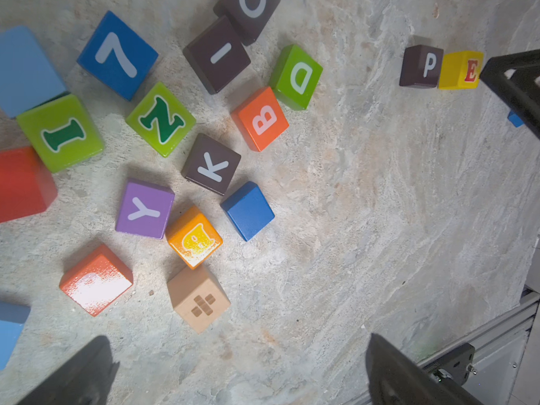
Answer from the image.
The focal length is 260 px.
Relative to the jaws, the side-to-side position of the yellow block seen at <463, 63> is 0.197 metres right.
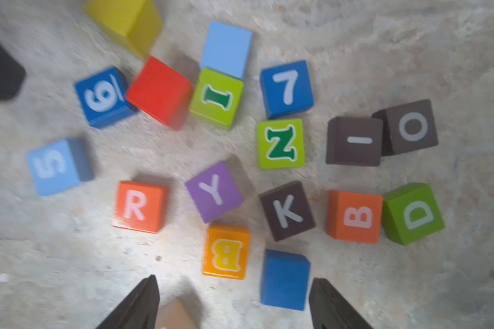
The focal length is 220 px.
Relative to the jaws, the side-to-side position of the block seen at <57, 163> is 0.120 metres left.
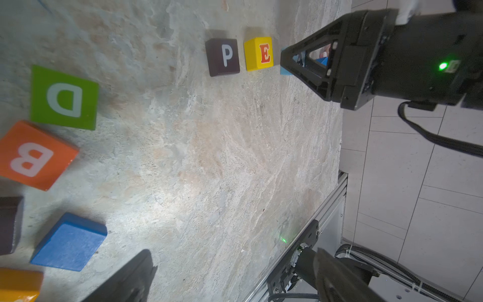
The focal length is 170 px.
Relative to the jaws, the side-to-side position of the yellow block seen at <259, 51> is 0.027 metres right.
